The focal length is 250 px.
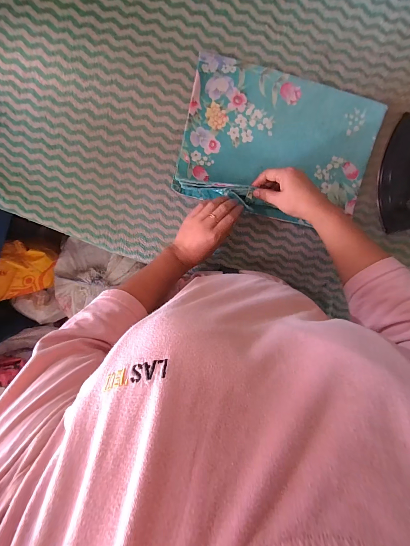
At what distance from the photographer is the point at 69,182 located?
443 mm

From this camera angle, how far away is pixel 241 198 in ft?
1.398

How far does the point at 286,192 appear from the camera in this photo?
36.6 centimetres

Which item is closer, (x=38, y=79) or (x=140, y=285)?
(x=140, y=285)

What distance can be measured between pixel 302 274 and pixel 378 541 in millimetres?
391

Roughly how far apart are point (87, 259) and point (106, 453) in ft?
2.313

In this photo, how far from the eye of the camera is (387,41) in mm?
394

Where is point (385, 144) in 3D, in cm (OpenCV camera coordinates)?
(31.7, -22.6, 43.2)

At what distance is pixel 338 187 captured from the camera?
43.7 cm

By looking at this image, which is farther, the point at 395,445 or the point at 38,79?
the point at 38,79

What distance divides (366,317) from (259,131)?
1.108ft

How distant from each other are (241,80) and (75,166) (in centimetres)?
31.9

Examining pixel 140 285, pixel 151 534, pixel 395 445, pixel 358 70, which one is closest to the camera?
pixel 151 534

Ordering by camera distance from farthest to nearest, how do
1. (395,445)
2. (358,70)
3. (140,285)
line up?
(358,70) → (140,285) → (395,445)

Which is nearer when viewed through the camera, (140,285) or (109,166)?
(140,285)

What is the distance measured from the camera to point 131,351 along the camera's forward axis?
175 mm

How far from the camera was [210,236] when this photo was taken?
1.252 ft

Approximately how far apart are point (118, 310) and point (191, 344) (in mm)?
207

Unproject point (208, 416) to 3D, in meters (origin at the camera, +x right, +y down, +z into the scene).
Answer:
(0.002, 0.081, 0.139)

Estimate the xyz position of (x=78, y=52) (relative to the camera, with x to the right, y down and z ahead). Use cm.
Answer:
(-20.7, -36.2, 40.2)

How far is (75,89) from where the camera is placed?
0.413 metres

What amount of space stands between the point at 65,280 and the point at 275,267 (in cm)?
60.3

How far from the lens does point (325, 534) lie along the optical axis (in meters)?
0.108
